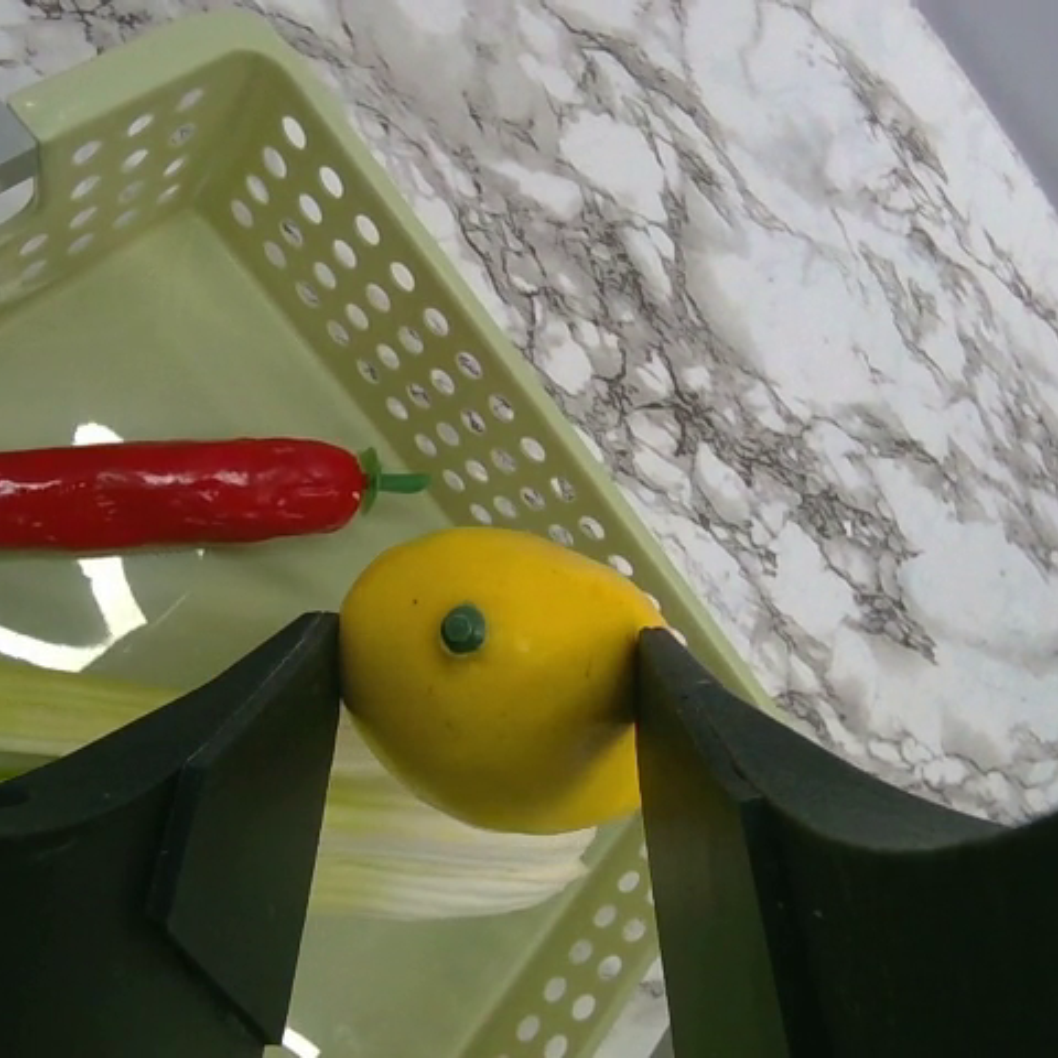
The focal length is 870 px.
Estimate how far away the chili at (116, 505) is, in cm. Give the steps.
Physical span ≈ 2.9 cm
Opposite edges: (113, 443), (119, 546)
Span in pixels = √((119 − 113)² + (546 − 443)²) = 103 px
Distance = focal length × physical span ÷ span in pixels = 870 × 2.9 ÷ 103 = 24.5 cm
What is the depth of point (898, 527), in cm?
44.1
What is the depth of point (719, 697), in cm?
10.6
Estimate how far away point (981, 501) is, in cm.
48.1
